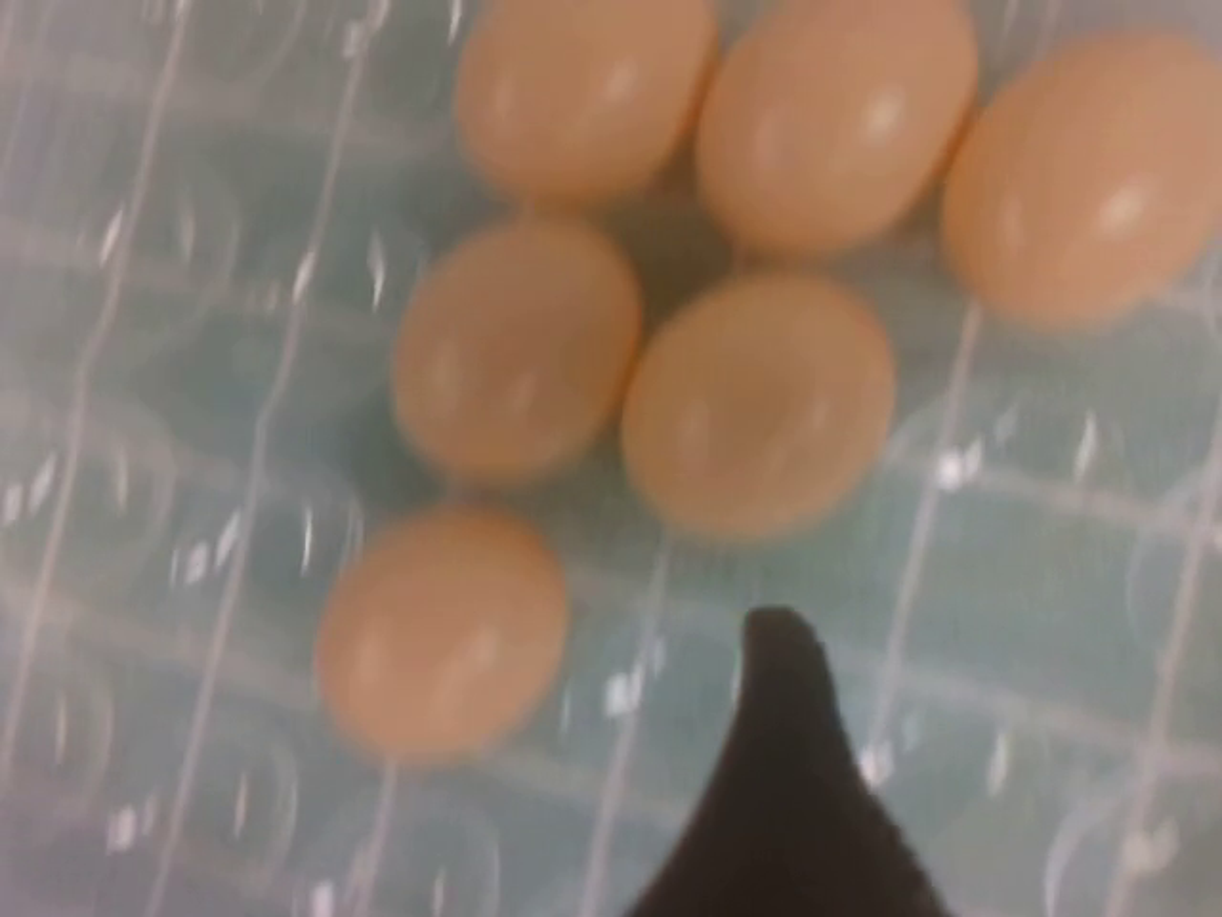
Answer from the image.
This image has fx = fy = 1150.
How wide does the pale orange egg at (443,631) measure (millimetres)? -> about 48 millimetres
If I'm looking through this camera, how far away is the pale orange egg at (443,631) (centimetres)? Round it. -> about 21 centimetres
